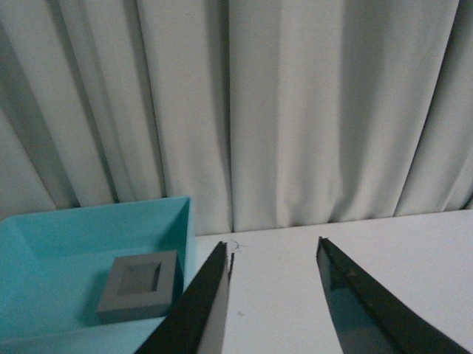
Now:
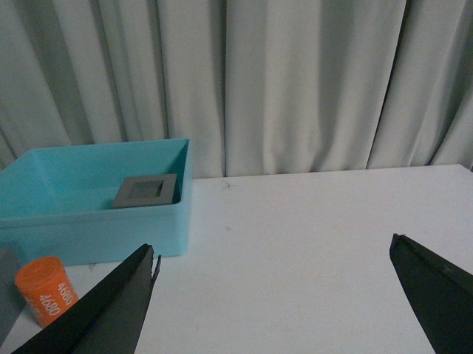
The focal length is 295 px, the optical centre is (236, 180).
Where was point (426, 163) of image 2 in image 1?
[462, 206]
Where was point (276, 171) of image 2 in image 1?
[291, 224]
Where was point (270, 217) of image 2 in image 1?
[290, 293]
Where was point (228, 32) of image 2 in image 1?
[232, 79]
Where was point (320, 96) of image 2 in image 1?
[341, 142]
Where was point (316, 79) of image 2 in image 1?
[337, 124]
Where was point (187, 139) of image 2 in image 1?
[187, 197]
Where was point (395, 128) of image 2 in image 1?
[430, 174]
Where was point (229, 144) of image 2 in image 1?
[236, 199]
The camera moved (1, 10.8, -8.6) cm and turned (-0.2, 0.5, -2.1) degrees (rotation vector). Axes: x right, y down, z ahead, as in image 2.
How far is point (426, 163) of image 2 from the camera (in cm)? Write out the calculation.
Same point in image 1: (462, 206)
Lens distortion: small
Without the rotation = (462, 206) rotated by (0.2, -0.5, 2.1) degrees = (457, 213)
Parallax in y = 213 - 163 = 50 px
Pixels from centre = 213 - 180 = 33 px
Depth = (focal length × move down - pixels from centre × move ahead) / parallax = (295 × 10.8 - 33 × (-8.6)) / 50 = (3186 - (-283.8)) / 50 = 3469.8 / 50 = 69.4 cm
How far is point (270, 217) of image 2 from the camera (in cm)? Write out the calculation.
Same point in image 1: (290, 293)
Lens distortion: small
Without the rotation = (290, 293) rotated by (0.2, -0.5, 2.1) degrees = (283, 294)
Parallax in y = 294 - 217 = 77 px
Pixels from centre = 294 - 180 = 114 px
Depth = (focal length × move down - pixels from centre × move ahead) / parallax = (295 × 10.8 - 114 × (-8.6)) / 77 = (3186 - (-980.4)) / 77 = 4166.4 / 77 = 54.1 cm
